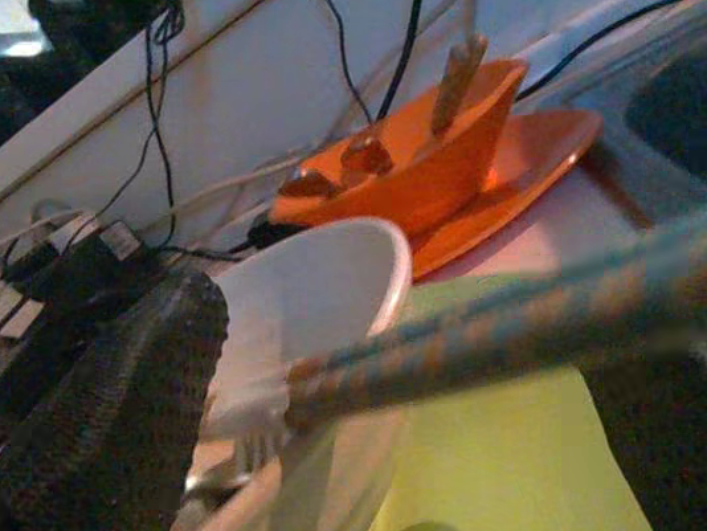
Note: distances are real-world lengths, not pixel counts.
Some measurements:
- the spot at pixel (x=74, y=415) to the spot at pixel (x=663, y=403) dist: 7 cm.
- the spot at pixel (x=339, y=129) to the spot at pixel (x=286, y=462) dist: 44 cm.
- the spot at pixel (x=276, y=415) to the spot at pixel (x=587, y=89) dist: 38 cm.
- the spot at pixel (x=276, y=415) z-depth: 10 cm.
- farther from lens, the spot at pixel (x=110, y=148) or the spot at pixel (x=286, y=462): The spot at pixel (x=110, y=148).
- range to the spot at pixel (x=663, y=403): 7 cm.
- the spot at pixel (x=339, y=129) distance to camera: 50 cm.
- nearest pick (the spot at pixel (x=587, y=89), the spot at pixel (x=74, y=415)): The spot at pixel (x=74, y=415).
